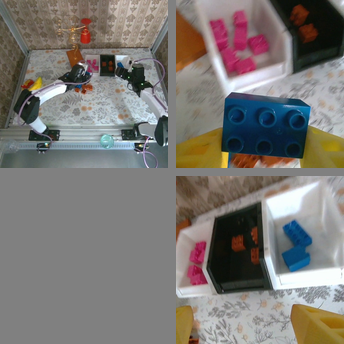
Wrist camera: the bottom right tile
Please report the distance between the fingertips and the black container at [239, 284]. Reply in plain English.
The Euclidean distance from the gripper fingertips to the black container at [239, 284] is 180 mm.
